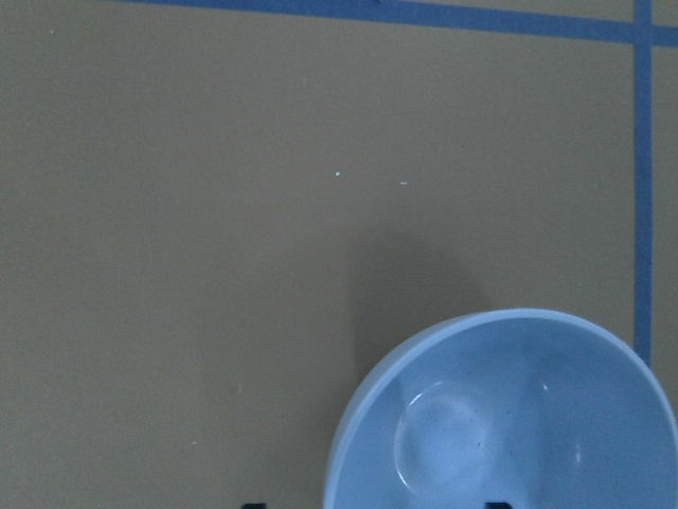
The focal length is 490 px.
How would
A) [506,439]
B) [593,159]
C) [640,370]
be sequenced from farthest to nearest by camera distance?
[593,159], [506,439], [640,370]

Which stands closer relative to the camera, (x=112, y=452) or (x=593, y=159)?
(x=112, y=452)

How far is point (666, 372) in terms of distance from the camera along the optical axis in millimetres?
242

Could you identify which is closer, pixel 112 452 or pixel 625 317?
pixel 112 452

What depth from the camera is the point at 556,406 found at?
7.92 inches

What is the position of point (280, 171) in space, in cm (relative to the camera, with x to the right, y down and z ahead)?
(-2.4, -3.5, 20.3)

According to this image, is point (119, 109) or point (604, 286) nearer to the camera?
point (119, 109)

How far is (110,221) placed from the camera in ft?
0.624

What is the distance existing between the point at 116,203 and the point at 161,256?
2.6cm

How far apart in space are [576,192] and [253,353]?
0.541ft

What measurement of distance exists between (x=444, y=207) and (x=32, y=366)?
0.583ft

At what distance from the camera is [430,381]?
204 millimetres

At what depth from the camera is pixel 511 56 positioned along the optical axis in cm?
22.2

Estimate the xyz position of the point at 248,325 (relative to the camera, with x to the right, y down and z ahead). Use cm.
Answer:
(-3.7, 2.8, 20.2)

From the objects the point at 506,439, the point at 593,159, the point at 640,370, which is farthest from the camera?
the point at 593,159

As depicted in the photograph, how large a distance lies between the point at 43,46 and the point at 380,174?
13.8 centimetres

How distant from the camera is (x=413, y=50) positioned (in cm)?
21.2

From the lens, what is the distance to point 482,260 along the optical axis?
0.222 meters

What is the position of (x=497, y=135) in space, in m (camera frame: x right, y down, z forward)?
(0.071, -0.055, 0.221)

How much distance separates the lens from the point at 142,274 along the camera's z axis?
0.193 metres

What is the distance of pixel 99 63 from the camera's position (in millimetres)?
187

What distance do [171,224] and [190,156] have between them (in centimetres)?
2.8

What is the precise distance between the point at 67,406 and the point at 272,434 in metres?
0.081
